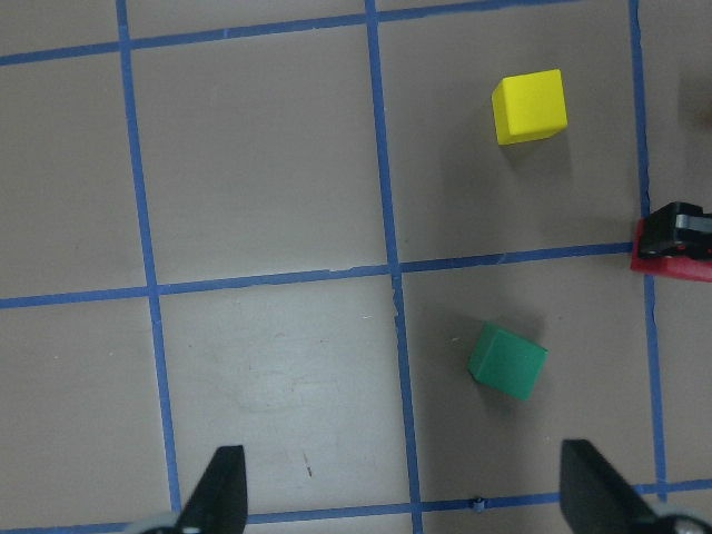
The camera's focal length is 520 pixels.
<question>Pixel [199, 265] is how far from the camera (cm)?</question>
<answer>About 50.3 centimeters.</answer>
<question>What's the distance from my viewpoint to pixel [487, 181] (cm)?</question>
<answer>Pixel [487, 181] sits about 49.0 centimeters away.</answer>
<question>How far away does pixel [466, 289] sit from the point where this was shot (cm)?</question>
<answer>The camera is 49.6 centimeters from pixel [466, 289].</answer>
